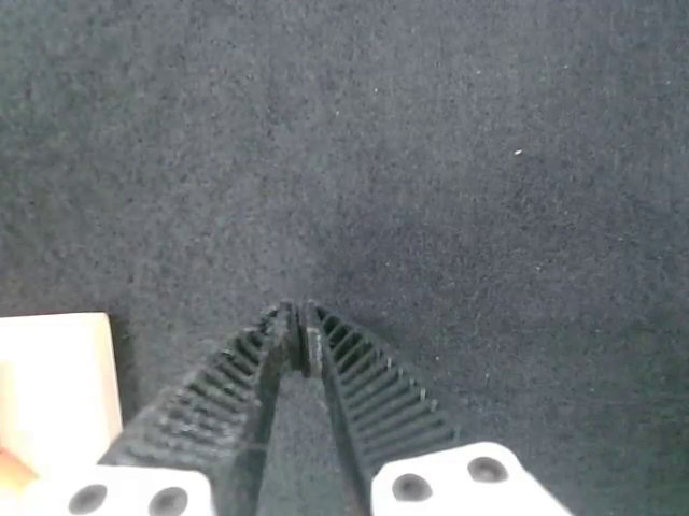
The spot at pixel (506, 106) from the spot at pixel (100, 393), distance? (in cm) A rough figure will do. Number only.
14

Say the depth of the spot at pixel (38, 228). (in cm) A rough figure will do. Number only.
14

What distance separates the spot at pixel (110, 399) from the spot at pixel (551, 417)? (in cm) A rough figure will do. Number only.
13

